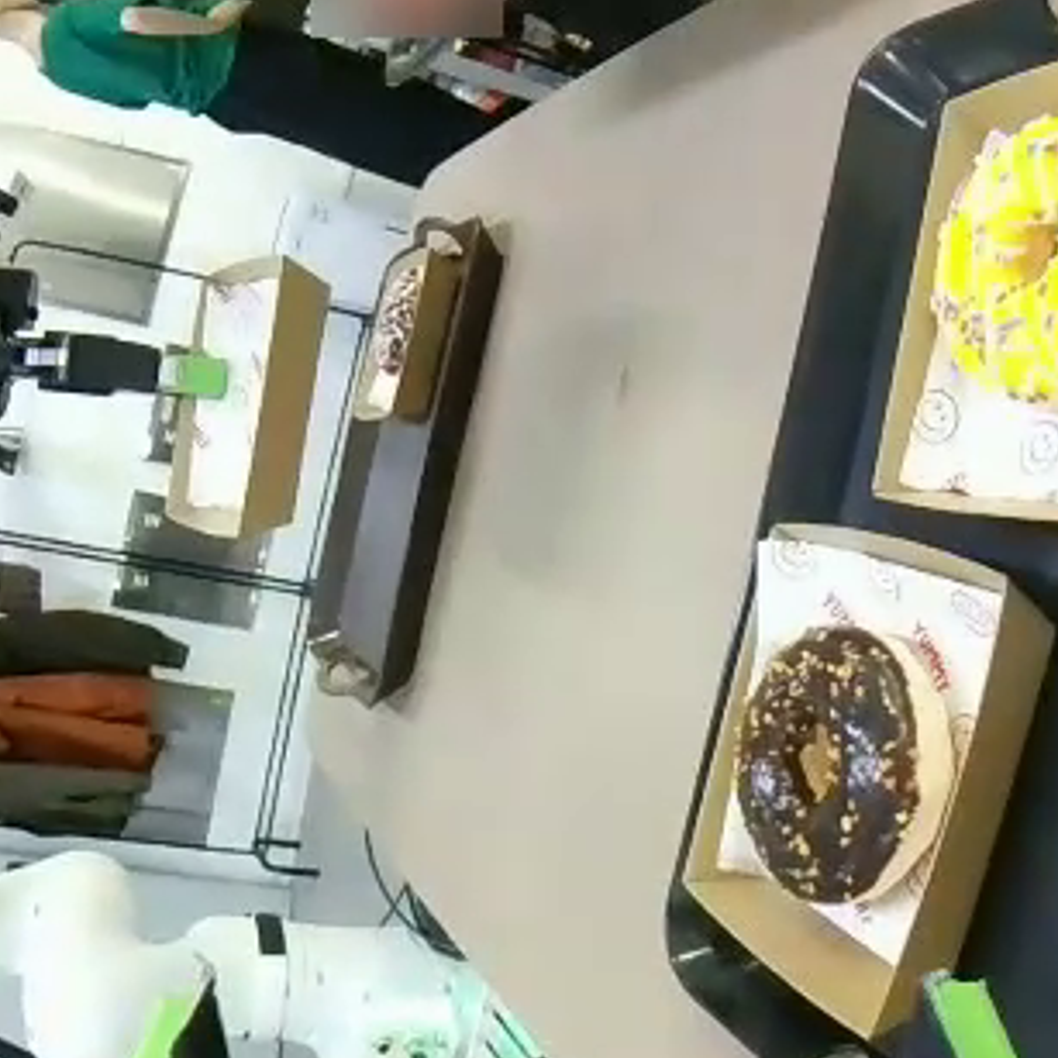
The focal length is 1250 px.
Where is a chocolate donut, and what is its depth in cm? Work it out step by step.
Position in the image: (839, 742)
Edges: (842, 628), (842, 901)
Apparent size = 901 - 628 = 273 px
True size: about 8.9 cm
Distance = focal length * true size / apparent size = 1250 * 8.9 / 273 = 40.8 cm
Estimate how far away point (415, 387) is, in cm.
96.5
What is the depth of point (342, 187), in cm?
442.4
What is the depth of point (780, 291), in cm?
54.7
